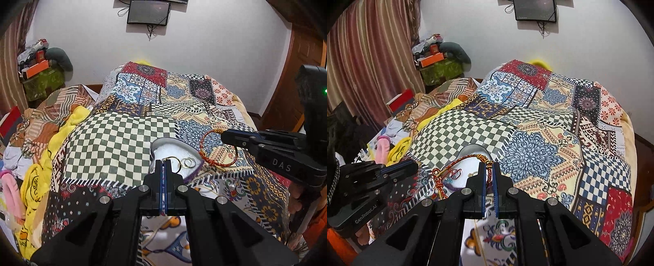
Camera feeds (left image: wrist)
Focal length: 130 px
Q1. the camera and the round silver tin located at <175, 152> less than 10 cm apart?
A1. No

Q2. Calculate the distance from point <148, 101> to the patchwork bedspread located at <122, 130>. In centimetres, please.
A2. 24.7 cm

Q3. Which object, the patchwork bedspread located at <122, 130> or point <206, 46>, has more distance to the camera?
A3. Point <206, 46>

